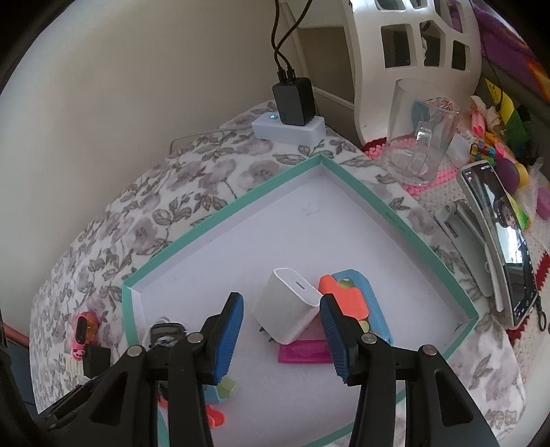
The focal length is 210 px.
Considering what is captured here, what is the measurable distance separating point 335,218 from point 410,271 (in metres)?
0.090

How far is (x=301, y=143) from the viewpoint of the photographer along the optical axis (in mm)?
284

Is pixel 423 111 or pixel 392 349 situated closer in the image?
pixel 392 349

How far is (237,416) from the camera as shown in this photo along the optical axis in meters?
0.134

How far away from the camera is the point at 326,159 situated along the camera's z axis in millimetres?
216

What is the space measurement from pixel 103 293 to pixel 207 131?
369 mm

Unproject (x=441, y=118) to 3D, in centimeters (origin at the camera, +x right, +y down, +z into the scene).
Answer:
(15.1, -11.6, 12.7)

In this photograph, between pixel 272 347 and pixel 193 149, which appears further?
pixel 193 149

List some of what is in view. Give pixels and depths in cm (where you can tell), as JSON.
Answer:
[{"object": "magenta block", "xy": [302, 350], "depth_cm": 14.5}, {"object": "white charger", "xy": [287, 311], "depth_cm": 13.9}, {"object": "black plug", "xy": [294, 101], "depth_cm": 23.0}, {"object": "glass mug", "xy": [417, 146]}, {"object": "phone", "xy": [504, 240]}, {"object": "white power strip", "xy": [290, 128], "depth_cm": 26.9}]

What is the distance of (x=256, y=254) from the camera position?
0.688 ft

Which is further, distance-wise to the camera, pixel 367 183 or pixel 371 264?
pixel 367 183

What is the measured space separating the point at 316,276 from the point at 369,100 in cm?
23.4

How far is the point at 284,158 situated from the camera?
0.278m

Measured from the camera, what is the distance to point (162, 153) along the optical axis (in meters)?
0.410

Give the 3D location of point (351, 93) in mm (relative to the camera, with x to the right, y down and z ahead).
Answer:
(127, -262, 288)

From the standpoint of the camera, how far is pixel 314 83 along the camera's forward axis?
1.272ft

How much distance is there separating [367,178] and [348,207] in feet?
0.175

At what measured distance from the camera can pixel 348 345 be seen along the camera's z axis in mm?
73
